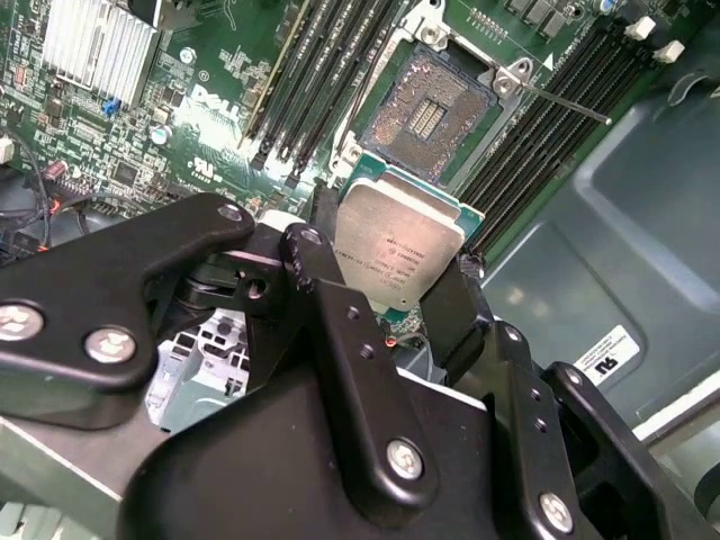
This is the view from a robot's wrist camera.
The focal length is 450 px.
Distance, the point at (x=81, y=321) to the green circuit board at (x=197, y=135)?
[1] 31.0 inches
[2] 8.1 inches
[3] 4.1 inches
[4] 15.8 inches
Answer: 2
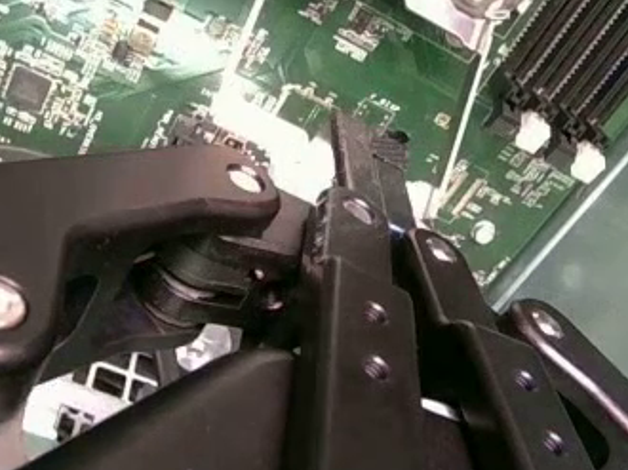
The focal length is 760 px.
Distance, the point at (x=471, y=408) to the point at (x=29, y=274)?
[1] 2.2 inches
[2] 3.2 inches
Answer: 1
